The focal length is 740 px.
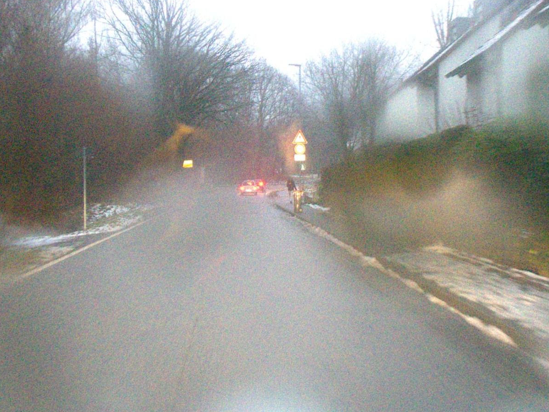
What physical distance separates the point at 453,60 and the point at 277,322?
68.5 ft

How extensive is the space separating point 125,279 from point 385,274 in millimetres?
4251

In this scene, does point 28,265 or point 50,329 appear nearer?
point 50,329

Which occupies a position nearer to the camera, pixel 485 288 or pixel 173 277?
pixel 485 288

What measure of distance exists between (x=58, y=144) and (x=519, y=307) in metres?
22.9

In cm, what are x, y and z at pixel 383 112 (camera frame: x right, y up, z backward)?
(548, 445, -3714)

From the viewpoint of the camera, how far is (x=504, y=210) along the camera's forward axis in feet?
39.6

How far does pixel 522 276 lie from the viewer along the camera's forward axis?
1071 cm

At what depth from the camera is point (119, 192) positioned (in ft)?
139

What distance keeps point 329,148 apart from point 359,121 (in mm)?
5752

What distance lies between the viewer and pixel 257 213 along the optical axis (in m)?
43.1

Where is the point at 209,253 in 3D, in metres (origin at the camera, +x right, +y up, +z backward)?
(-1.38, -0.96, -15.88)

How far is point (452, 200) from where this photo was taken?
1437cm

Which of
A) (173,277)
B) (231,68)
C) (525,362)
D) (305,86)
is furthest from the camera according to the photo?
(231,68)

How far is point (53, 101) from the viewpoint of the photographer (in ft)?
86.6

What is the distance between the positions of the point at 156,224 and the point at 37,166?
480 centimetres

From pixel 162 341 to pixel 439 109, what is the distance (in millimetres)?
21660

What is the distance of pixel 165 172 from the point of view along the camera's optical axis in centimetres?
6474

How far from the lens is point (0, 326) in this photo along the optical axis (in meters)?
8.09

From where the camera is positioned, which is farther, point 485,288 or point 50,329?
point 485,288

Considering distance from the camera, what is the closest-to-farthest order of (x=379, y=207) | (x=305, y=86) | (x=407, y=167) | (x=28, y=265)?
(x=28, y=265) < (x=407, y=167) < (x=379, y=207) < (x=305, y=86)

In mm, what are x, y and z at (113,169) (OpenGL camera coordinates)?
(-8979, 1913, -41381)

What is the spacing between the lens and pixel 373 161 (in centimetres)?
2254
